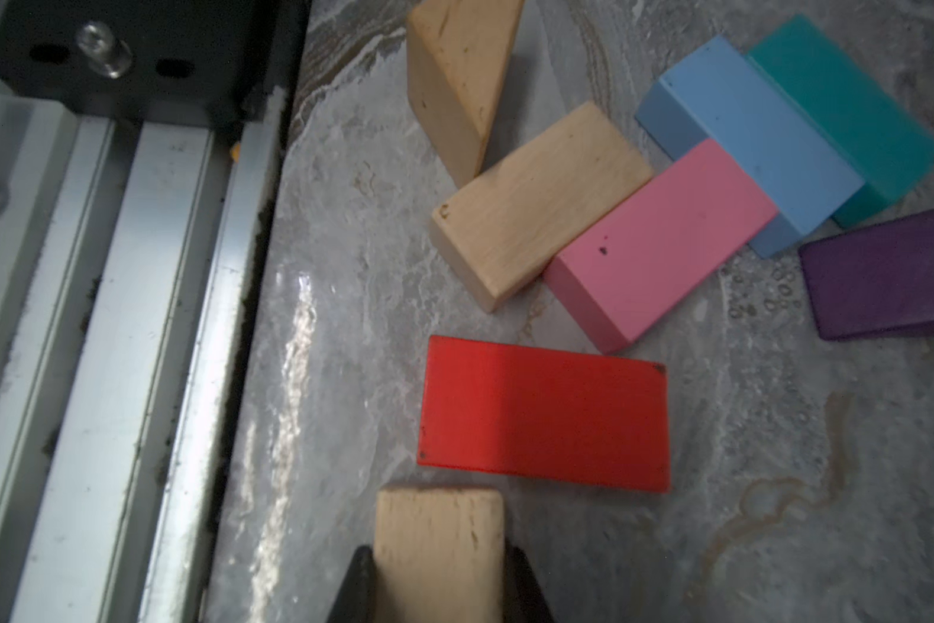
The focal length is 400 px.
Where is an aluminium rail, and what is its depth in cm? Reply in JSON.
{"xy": [95, 369], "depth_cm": 10.3}
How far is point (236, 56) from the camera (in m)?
0.115
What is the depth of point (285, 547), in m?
0.098
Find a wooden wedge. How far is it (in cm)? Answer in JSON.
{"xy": [458, 80], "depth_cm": 10.1}
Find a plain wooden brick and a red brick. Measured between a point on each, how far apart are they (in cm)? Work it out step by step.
Plain wooden brick: pixel (438, 620), depth ≈ 7.8 cm
Red brick: pixel (543, 414), depth ≈ 9.6 cm
Difference across the image ≈ 4.3 cm
Depth difference = 9.6 − 7.8 = 1.8 cm
Distance = √(difference across the image² + depth difference²) = √(4.3² + 1.8²) = 4.7 cm
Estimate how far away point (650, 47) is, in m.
0.140
